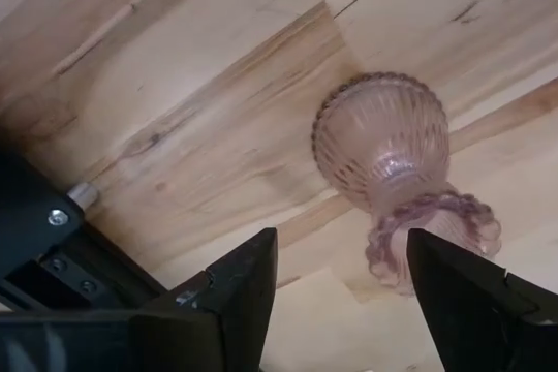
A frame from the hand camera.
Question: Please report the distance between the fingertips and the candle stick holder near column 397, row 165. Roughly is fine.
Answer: 5 centimeters

